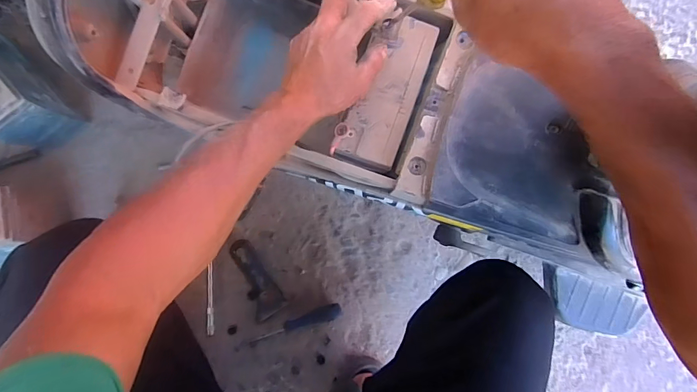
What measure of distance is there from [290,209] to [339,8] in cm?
39.0

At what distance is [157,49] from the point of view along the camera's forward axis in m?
0.521

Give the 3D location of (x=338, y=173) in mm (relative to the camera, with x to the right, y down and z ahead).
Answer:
(-12, -28, 479)

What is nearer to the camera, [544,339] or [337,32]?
[337,32]

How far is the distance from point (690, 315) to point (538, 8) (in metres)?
0.197

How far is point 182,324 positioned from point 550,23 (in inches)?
18.33

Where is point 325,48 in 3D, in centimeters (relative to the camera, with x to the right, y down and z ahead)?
(-2.3, -14.6, 38.8)

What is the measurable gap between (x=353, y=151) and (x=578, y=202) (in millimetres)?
240

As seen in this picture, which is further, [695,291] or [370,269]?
[370,269]

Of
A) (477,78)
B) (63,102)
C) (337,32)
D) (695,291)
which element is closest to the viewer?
(695,291)

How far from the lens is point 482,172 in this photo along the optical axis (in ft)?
1.428

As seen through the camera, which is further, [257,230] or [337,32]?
[257,230]

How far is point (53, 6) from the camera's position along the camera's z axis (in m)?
0.344

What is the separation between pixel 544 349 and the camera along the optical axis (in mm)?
451

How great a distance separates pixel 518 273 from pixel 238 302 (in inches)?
18.34

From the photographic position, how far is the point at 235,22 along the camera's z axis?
0.591 metres

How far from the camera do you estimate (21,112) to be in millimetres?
539

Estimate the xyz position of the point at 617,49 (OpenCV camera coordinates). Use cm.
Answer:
(14.7, -8.0, 21.5)

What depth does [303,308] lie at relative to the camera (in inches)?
28.02

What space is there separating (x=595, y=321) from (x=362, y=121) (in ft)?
1.602

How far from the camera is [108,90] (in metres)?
0.405

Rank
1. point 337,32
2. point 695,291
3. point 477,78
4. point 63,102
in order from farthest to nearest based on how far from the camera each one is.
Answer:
1. point 63,102
2. point 477,78
3. point 337,32
4. point 695,291

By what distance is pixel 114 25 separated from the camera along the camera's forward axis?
0.454 metres
